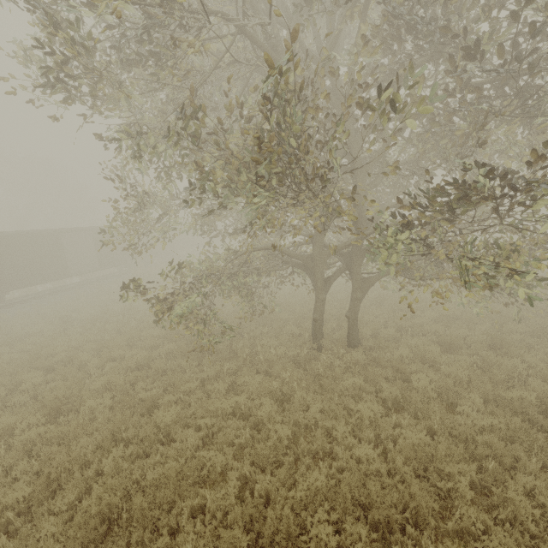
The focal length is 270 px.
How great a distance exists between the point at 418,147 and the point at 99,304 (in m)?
20.3

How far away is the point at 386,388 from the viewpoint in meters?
7.43

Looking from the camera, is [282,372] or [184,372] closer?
[282,372]

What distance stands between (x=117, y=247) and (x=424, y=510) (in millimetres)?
28882

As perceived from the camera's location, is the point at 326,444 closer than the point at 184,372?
Yes

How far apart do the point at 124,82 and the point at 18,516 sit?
8.18m

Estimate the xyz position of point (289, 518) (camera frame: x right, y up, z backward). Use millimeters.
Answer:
(257, -3959, -4438)

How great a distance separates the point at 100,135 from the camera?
6.30 meters

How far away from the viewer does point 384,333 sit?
10844 millimetres

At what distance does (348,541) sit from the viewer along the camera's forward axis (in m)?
3.98

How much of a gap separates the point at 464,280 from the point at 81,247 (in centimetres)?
3099

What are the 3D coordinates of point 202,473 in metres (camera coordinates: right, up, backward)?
(-1.40, -3.91, -5.38)

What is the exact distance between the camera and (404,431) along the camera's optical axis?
19.7ft

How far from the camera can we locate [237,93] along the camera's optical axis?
331 inches

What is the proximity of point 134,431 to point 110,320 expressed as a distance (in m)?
9.84

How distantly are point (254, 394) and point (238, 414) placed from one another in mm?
649

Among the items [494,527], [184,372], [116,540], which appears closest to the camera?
[494,527]

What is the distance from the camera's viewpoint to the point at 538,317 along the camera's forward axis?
11359mm

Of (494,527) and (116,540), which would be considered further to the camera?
(116,540)

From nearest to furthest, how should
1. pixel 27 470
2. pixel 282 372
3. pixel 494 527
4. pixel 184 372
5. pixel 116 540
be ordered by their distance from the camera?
pixel 494 527
pixel 116 540
pixel 27 470
pixel 282 372
pixel 184 372

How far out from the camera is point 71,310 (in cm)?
1819

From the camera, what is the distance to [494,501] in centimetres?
455

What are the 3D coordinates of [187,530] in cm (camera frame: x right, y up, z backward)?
(-142, -419, -448)
